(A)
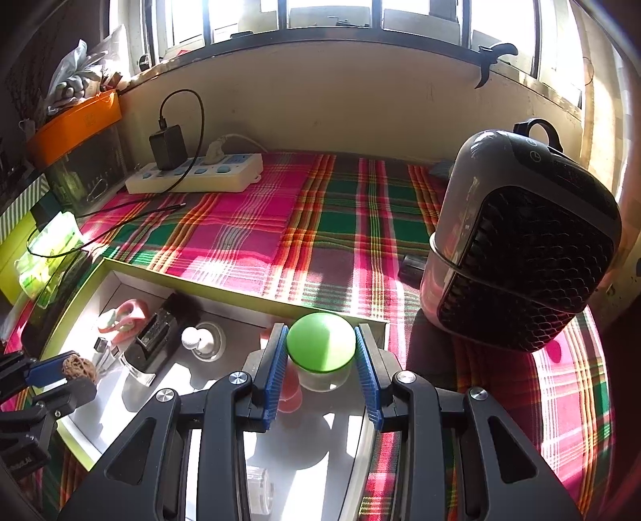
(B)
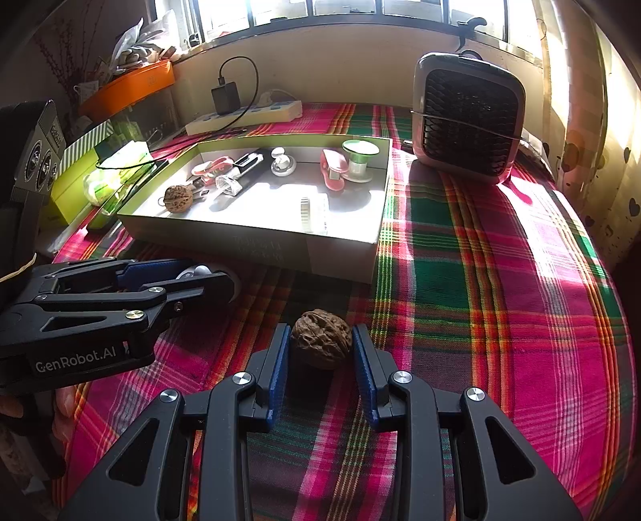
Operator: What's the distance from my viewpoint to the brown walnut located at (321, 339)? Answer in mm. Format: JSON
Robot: {"value_mm": 105}
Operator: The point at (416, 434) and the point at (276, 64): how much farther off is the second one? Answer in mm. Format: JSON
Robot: {"value_mm": 348}
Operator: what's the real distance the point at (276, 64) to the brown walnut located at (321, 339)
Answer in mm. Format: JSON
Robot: {"value_mm": 571}
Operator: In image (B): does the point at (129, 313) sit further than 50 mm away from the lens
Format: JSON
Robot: {"value": true}
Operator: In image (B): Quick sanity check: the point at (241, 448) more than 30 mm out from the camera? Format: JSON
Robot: {"value": true}
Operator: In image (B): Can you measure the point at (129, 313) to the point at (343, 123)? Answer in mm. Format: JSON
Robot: {"value_mm": 394}
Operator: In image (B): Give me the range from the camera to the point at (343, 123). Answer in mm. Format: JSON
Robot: {"value_mm": 351}
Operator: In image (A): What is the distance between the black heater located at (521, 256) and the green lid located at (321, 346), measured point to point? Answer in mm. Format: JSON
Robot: {"value_mm": 105}
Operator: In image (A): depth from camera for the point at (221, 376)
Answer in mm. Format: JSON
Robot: {"value_mm": 135}
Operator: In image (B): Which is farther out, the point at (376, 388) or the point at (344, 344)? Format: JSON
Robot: {"value": "point at (344, 344)"}
